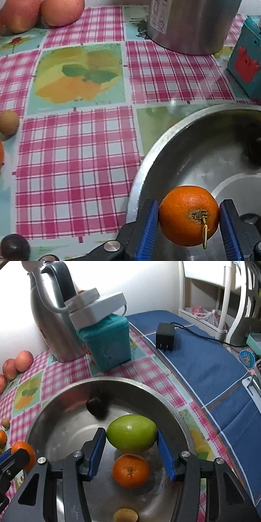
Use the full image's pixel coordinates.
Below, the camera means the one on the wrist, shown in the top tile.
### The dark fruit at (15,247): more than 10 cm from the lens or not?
yes

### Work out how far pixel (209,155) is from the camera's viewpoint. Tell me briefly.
Around 19.5 cm.

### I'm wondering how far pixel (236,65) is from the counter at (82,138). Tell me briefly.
20.4 cm or so.

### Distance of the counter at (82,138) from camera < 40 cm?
yes

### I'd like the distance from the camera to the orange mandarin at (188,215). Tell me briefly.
The orange mandarin at (188,215) sits about 10.1 cm away.

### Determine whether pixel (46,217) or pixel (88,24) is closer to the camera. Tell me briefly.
Closer: pixel (46,217)

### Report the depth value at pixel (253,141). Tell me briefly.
I'd say 18.8 cm.

